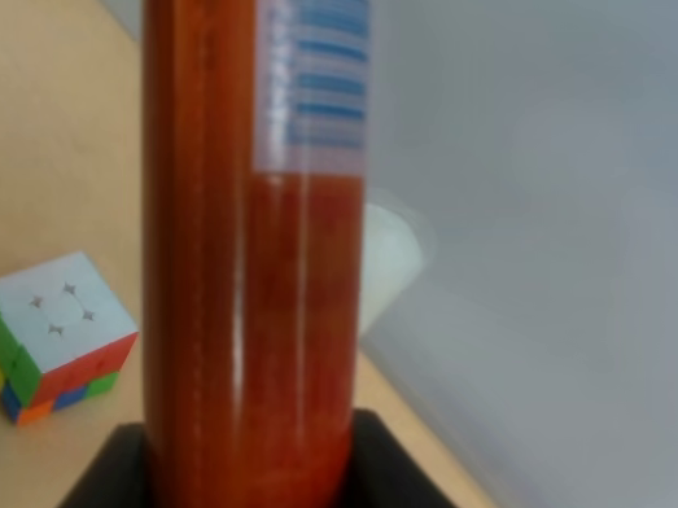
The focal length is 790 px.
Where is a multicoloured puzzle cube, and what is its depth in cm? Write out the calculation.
Pixel: (52, 337)
Opposite edges: (28, 269), (80, 399)
Apparent span = sqrt((80 - 28)^2 + (399 - 269)^2) = 140 px
Physical span ≈ 7.3 cm
Depth = focal length * physical span / apparent span = 790 * 7.3 / 140 = 41.2 cm
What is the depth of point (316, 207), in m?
0.09
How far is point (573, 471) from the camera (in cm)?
47.4
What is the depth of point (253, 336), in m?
0.09
